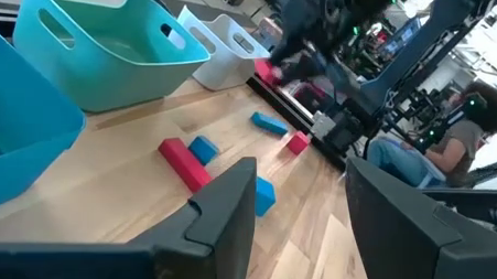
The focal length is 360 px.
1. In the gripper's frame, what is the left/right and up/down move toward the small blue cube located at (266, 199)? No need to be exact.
Left: 2 centimetres, down: 17 centimetres.
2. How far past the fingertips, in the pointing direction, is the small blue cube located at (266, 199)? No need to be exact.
25 centimetres.
